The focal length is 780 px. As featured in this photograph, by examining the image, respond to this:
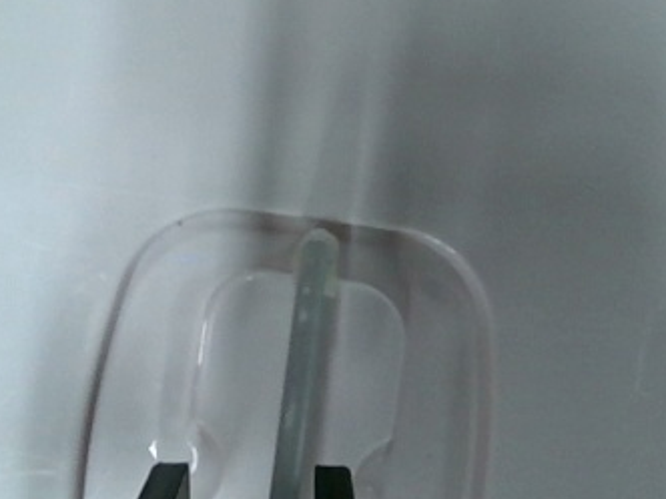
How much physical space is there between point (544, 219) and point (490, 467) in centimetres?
6.9

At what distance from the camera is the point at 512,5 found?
0.682 ft

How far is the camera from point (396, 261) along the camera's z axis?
21.0 cm

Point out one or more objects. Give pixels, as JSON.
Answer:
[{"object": "clear handle", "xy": [305, 331]}]

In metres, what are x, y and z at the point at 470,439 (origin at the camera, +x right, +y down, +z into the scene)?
(0.037, 0.051, 0.214)

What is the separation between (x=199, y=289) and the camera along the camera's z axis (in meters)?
0.201

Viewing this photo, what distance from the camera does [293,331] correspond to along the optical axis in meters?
0.202

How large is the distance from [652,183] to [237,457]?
0.443 feet

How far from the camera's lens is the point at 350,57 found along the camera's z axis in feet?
0.662

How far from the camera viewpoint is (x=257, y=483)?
7.96 inches

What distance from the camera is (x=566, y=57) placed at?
211 mm

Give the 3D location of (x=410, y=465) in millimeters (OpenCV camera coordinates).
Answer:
(21, 58, 212)

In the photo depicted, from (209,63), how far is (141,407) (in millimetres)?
90

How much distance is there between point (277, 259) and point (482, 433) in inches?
2.88

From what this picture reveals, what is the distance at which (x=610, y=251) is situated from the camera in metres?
0.217
